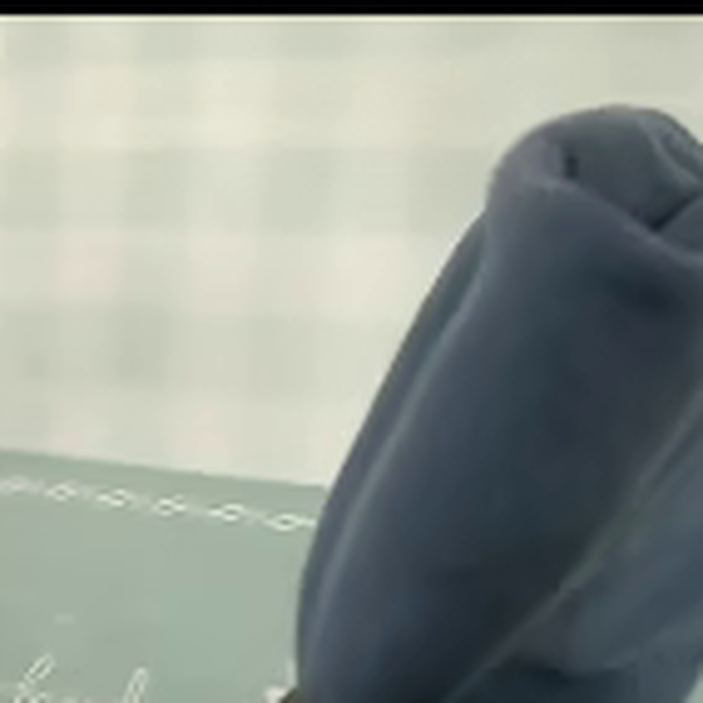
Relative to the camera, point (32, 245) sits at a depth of 624 mm.
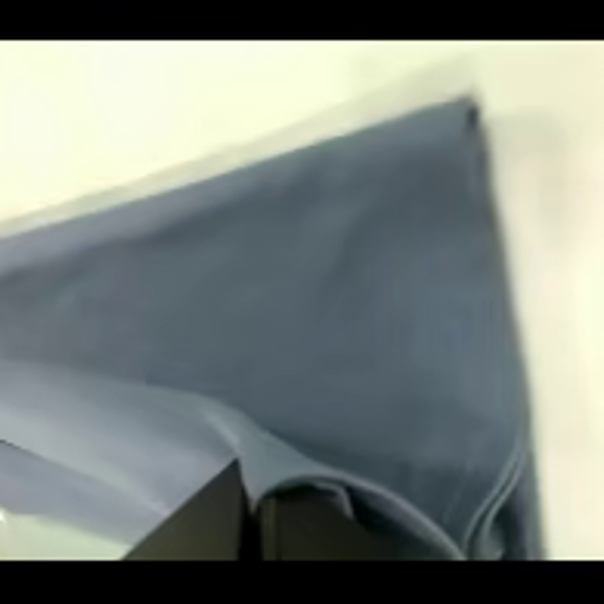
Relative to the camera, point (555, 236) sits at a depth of 188 mm.
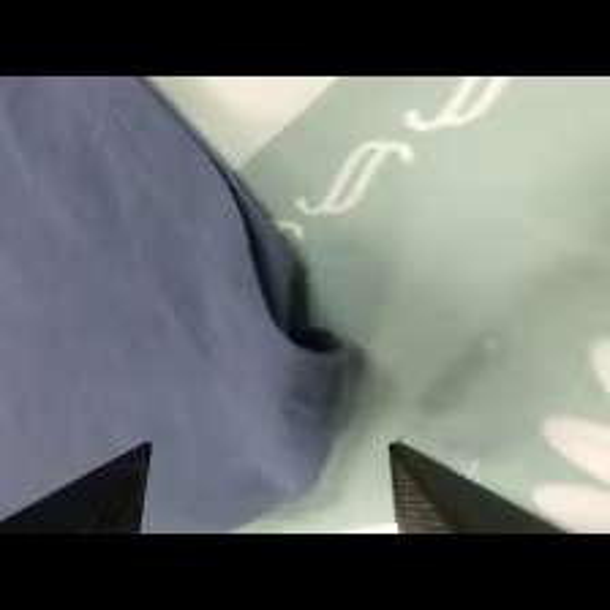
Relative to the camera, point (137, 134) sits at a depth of 184 mm.
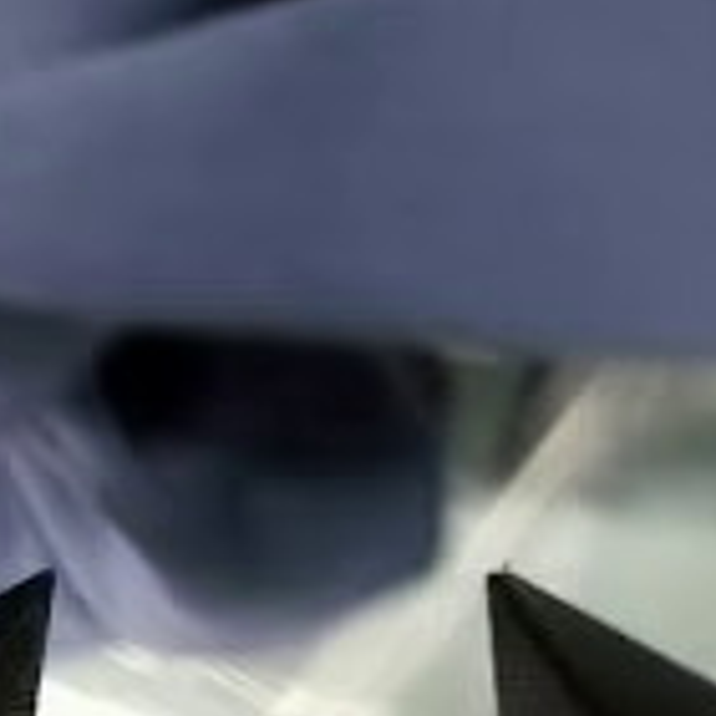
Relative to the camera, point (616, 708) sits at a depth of 149 mm.
